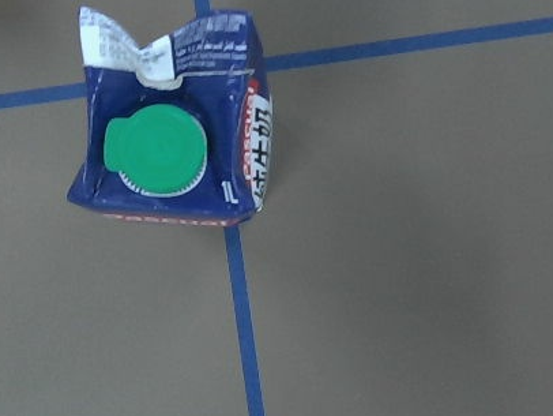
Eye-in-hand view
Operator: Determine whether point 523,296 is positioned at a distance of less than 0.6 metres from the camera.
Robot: Yes.
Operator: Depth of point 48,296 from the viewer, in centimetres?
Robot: I'd estimate 41.4 centimetres.
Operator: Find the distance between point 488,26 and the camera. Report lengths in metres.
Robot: Roughly 0.423 metres from the viewpoint.
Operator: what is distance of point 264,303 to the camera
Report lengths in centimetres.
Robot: Looks like 41.8 centimetres.
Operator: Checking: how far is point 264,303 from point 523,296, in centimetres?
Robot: approx 16.8 centimetres
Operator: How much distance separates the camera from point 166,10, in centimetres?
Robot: 41.7 centimetres.
